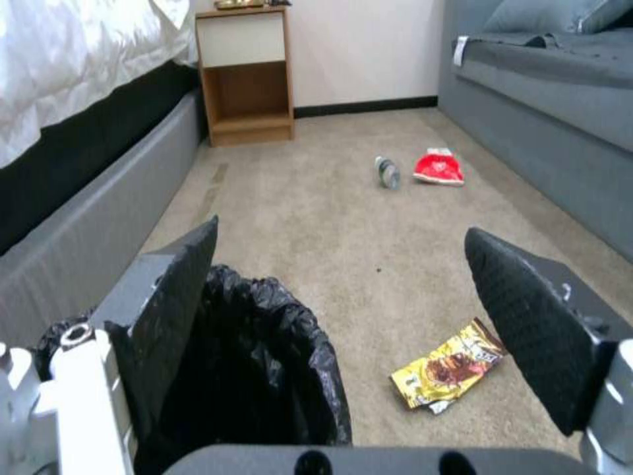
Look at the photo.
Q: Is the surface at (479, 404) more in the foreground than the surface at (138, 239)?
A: yes
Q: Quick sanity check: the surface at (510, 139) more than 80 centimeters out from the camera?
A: yes
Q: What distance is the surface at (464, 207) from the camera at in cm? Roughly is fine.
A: About 98 centimeters from the camera.
